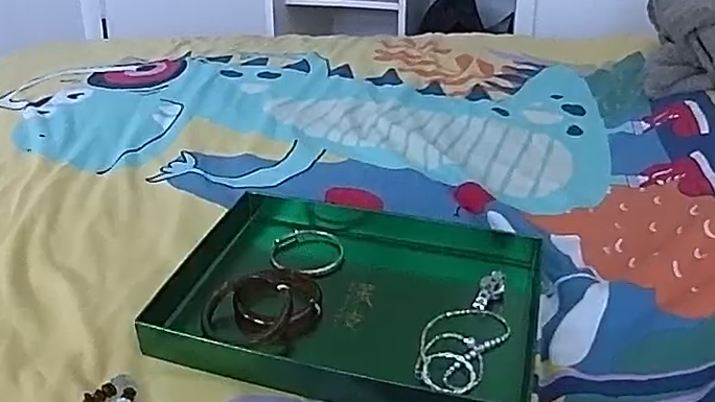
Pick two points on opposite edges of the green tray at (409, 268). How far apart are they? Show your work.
True size ≈ 31.0 cm
Edges: (173, 274), (533, 339)
Size in the image = √((533 − 173)² + (339 − 274)²) = 366 px
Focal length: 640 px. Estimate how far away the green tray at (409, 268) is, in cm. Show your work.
Distance from the camera = focal length × true size ÷ size in the image = 640 × 31.0 ÷ 366 = 54.2 cm
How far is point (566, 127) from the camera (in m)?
0.869
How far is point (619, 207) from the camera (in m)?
0.657
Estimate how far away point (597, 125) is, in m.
0.872
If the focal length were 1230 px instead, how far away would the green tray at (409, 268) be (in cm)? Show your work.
Distance from the camera = focal length × true size ÷ size in the image = 1230 × 31.0 ÷ 366 = 104.2 cm
